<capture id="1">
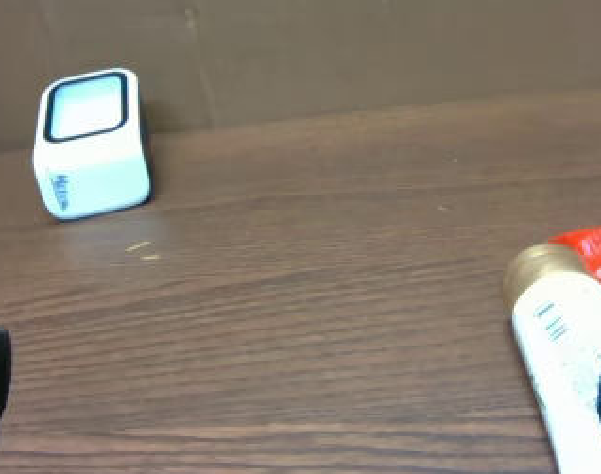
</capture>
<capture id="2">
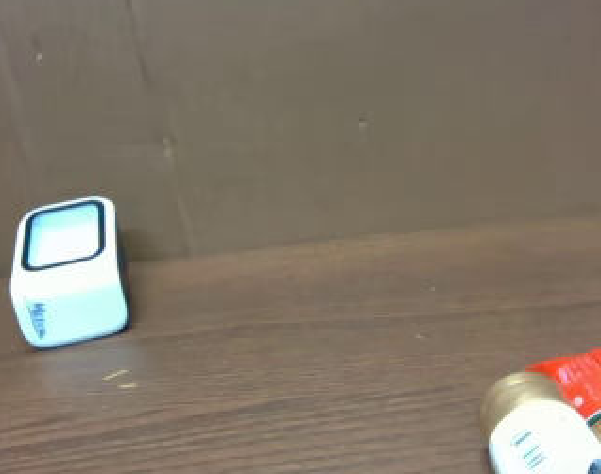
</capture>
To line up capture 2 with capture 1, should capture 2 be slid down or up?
Up.

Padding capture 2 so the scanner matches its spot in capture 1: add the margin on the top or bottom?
Bottom.

